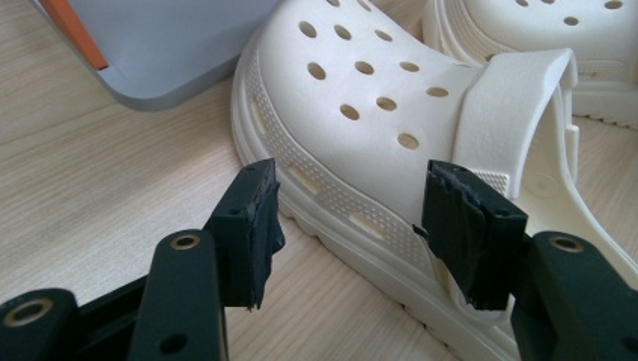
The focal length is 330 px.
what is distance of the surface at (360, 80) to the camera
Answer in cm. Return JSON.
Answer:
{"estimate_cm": 14}
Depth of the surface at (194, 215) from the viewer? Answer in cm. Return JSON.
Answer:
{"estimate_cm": 17}
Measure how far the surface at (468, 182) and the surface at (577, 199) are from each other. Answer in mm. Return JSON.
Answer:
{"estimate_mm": 118}
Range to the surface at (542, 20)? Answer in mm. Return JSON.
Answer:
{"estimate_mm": 237}
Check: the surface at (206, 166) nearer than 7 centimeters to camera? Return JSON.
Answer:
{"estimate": false}
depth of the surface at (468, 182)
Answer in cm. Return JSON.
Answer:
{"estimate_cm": 9}
